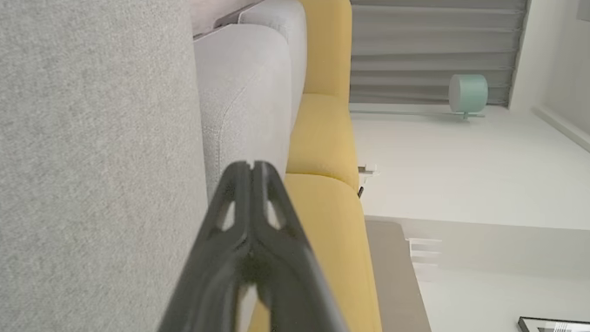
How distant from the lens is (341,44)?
9.556 feet

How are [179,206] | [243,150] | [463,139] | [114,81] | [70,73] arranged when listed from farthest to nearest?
[463,139] → [243,150] → [179,206] → [114,81] → [70,73]

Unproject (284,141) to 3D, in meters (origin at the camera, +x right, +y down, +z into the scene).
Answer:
(-0.035, -0.081, 1.405)

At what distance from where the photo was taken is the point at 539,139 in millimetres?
3118

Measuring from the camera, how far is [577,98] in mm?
3286

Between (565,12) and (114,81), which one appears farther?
(565,12)

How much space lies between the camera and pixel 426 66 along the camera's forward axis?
3.689m

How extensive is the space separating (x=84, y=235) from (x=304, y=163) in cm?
168.9

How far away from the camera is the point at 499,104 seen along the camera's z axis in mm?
3801

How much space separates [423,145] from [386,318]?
1679 mm

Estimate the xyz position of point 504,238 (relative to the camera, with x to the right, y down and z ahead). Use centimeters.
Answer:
(96.5, 33.2, 210.3)

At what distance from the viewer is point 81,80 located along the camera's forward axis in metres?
0.179

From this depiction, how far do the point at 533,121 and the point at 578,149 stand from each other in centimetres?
57.9

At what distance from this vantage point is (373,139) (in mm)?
3039

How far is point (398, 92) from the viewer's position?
379.3 centimetres

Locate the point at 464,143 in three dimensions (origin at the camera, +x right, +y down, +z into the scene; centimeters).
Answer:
(113.8, -15.9, 301.9)

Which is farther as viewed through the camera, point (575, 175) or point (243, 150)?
point (575, 175)

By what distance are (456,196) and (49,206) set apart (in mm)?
2342

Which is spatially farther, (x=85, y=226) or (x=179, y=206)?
(x=179, y=206)

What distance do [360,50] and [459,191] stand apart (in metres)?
1.723

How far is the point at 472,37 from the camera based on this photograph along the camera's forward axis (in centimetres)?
356.9

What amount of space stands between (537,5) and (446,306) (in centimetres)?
262.8

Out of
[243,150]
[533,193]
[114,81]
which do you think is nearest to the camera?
[114,81]
